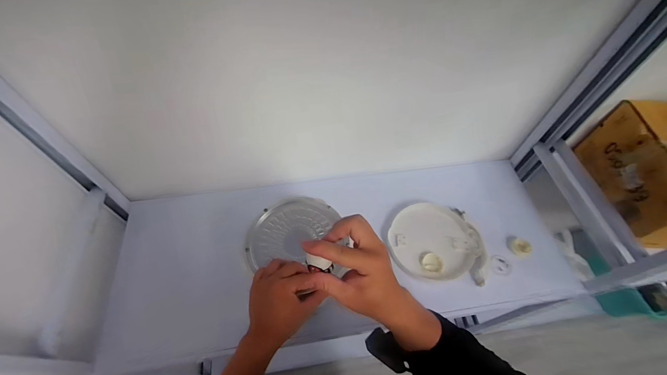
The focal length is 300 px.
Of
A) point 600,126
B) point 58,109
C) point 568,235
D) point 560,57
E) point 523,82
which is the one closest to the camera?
point 58,109

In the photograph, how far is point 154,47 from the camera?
636 mm

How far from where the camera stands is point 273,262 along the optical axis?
50.8 centimetres

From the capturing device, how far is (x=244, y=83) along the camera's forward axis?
736 millimetres

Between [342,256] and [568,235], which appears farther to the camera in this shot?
[568,235]

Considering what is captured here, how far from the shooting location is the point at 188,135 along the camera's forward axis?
2.394ft

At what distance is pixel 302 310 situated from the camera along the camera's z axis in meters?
0.473

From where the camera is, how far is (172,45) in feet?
2.142

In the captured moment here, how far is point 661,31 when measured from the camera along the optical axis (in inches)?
22.74

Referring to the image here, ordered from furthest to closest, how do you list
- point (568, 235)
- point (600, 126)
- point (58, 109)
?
point (568, 235) > point (600, 126) > point (58, 109)

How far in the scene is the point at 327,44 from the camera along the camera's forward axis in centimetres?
73.2

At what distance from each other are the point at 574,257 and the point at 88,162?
5.689 ft

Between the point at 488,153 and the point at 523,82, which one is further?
the point at 488,153

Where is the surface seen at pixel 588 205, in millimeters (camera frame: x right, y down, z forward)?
(617, 43, 735)

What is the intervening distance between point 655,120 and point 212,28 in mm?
1152

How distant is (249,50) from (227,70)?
0.069m

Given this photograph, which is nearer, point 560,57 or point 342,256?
point 342,256

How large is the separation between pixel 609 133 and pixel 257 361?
3.312ft

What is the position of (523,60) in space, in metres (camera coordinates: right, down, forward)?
(0.469, -0.312, 0.751)

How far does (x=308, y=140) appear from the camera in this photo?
797 mm

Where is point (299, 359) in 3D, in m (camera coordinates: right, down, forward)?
(-0.160, 0.809, 1.434)

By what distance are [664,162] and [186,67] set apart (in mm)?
1080

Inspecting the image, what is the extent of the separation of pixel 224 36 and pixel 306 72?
0.659 ft
